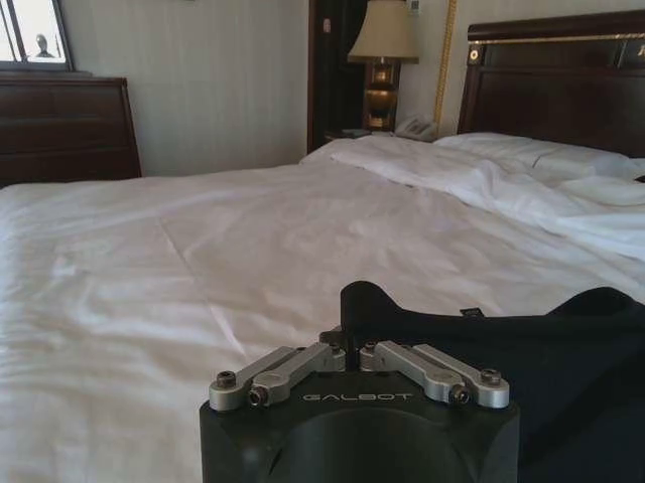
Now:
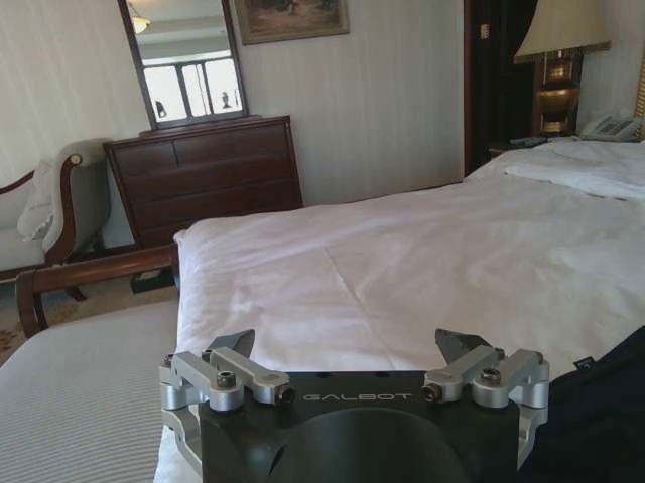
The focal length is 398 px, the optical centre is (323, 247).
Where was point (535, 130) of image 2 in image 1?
[364, 123]
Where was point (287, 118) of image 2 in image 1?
[123, 81]
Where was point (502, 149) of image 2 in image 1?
[334, 137]
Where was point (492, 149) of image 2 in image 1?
[328, 136]
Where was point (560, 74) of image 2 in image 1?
[383, 78]
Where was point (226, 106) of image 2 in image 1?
[44, 54]
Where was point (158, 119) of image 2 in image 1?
out of view
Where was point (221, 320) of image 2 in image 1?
[41, 284]
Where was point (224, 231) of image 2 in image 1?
[43, 198]
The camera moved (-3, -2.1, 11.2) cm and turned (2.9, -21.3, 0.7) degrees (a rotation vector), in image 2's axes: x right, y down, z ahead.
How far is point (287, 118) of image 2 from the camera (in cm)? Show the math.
Match in image 1: (123, 81)
Lens distortion: small
Without the rotation = (123, 81) rotated by (-2.9, 21.3, -0.7) degrees = (286, 121)
Disparity in y = 121 - 118 = 3 px, too small to triangulate
Depth by eye ≈ 258.9 cm
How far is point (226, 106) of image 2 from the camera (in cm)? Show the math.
Match in image 1: (44, 54)
Lens distortion: small
Without the rotation = (44, 54) rotated by (-2.9, 21.3, -0.7) degrees = (227, 108)
Disparity in y = 108 - 106 = 2 px, too small to triangulate
Depth by eye ≈ 287.2 cm
